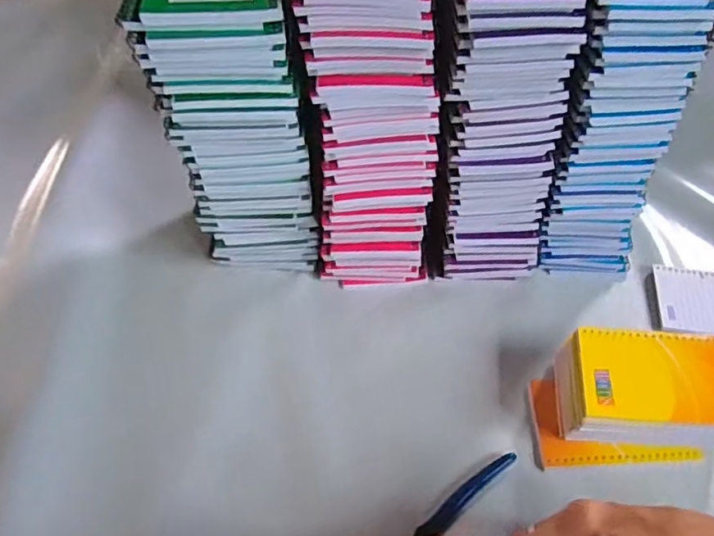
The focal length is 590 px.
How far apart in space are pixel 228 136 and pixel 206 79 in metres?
0.06

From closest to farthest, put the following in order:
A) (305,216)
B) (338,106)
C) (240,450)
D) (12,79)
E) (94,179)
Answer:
1. (338,106)
2. (240,450)
3. (305,216)
4. (94,179)
5. (12,79)

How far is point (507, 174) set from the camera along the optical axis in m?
0.49

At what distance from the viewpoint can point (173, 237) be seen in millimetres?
642

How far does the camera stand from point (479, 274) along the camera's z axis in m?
0.57

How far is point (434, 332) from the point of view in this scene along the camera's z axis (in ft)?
1.77

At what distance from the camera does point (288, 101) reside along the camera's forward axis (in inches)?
17.04

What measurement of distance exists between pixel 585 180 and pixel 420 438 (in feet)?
0.88

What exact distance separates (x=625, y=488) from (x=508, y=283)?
0.22 meters

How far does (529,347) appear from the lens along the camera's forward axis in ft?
1.70

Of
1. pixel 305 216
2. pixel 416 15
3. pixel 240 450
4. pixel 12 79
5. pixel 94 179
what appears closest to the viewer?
pixel 416 15

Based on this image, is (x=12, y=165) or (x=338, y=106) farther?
(x=12, y=165)

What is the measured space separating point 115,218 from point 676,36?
0.56 meters

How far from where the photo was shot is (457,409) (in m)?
0.49

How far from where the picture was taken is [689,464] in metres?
0.43

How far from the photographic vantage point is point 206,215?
53.5 cm

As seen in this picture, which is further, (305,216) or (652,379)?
(305,216)

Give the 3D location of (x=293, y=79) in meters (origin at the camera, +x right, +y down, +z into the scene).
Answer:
(-0.039, -0.130, 0.419)

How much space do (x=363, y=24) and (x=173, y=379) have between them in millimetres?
317

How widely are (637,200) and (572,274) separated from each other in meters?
0.10

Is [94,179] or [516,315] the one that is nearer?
[516,315]

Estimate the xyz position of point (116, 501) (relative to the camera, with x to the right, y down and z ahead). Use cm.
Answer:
(-15.7, 15.9, 45.0)

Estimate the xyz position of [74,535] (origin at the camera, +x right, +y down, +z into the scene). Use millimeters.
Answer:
(-178, 175, 437)
